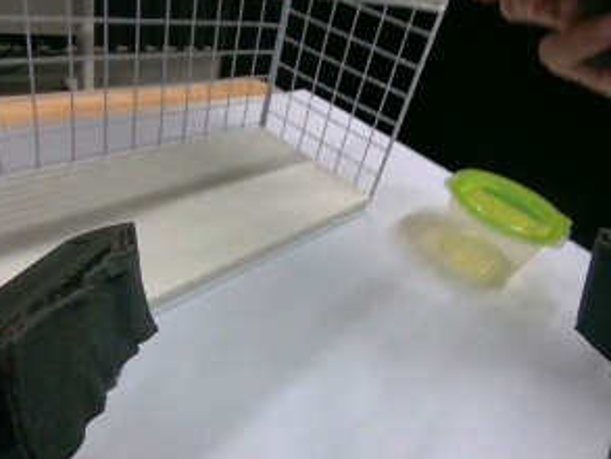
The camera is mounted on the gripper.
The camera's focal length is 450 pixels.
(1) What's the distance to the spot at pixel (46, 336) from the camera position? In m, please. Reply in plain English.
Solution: The camera is separated from the spot at pixel (46, 336) by 0.064 m.
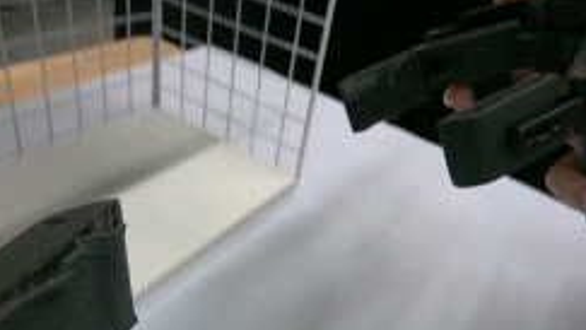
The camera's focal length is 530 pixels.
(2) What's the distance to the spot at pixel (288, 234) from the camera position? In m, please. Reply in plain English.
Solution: The camera is separated from the spot at pixel (288, 234) by 0.384 m.
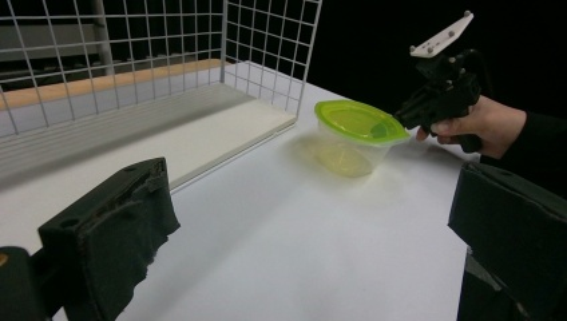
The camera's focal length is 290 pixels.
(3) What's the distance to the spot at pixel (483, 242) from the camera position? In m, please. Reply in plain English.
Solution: The camera is separated from the spot at pixel (483, 242) by 0.075 m.
